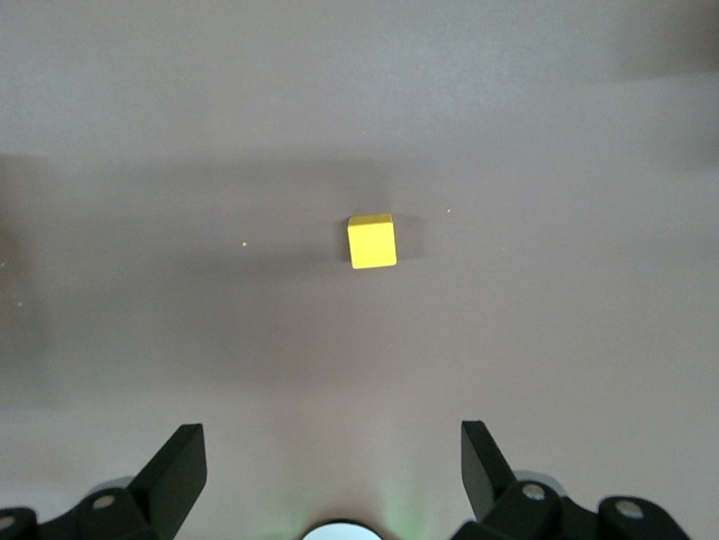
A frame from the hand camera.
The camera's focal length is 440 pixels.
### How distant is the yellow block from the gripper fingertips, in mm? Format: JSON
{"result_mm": 324}

